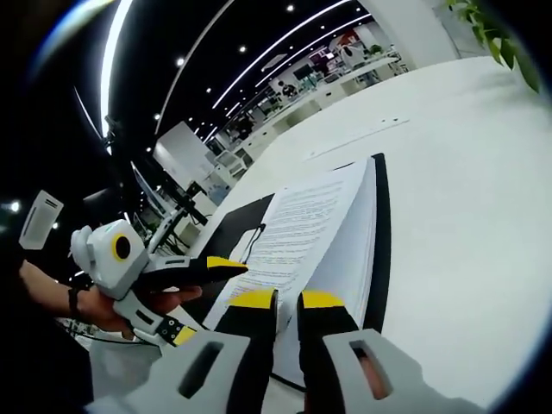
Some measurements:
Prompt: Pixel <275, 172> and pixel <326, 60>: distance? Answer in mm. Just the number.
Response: 4872

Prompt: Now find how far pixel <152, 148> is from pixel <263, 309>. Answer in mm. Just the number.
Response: 5432

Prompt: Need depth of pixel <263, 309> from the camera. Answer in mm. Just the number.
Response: 74

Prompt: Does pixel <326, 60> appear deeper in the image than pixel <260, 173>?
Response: yes

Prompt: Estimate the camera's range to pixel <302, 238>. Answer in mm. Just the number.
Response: 231

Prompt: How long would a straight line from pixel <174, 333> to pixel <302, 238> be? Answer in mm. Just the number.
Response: 183

